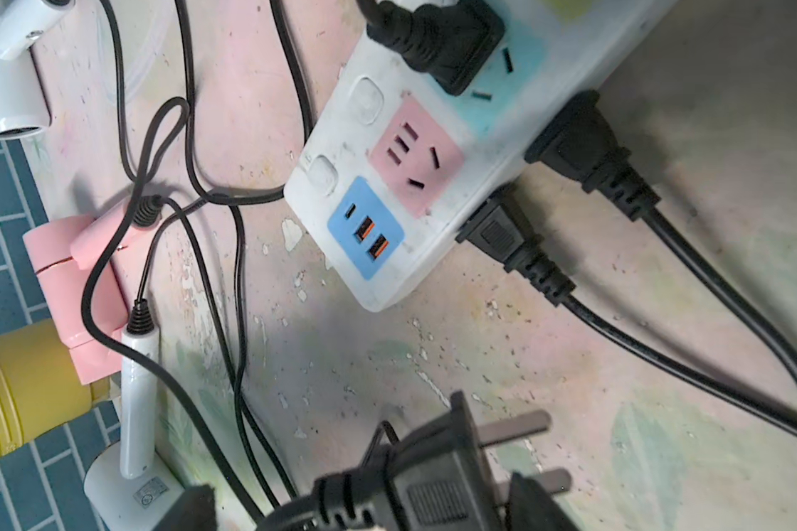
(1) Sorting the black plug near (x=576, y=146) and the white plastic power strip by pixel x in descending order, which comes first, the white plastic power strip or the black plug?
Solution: the black plug
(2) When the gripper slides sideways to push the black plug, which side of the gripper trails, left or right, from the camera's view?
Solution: left
